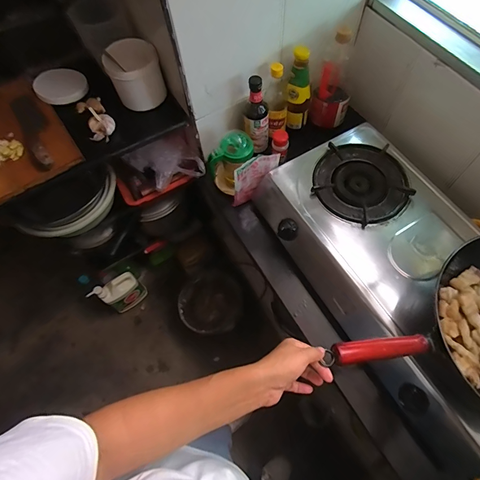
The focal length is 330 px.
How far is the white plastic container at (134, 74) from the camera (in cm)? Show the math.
Edge pixels: (123, 38), (147, 111)
True size ≈ 17.8 cm
Apparent size = √((147 − 123)² + (111 − 38)²) = 77 px
Distance = focal length × true size ÷ apparent size = 330 × 17.8 ÷ 77 = 76.3 cm
